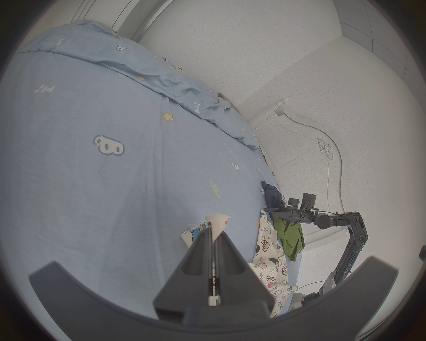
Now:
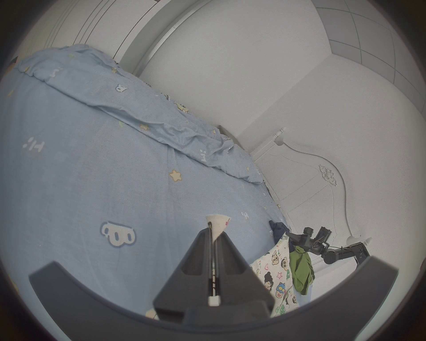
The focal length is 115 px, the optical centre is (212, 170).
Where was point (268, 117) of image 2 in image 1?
[270, 87]
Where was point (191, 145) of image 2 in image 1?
[186, 96]
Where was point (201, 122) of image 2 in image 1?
[198, 81]
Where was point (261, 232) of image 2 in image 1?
[252, 187]
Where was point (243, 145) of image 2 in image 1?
[243, 114]
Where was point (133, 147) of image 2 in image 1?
[130, 91]
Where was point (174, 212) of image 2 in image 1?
[163, 141]
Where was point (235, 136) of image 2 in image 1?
[235, 106]
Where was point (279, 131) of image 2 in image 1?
[281, 102]
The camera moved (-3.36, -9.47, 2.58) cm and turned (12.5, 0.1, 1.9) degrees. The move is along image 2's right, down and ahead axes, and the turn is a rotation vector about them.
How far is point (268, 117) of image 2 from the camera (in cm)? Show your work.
Same point in image 1: (270, 87)
Lens distortion: too large to triangulate
Depth by eye ≈ 143.6 cm
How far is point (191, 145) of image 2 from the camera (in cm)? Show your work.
Same point in image 1: (186, 96)
Lens distortion: too large to triangulate
Depth by eye ≈ 41.4 cm
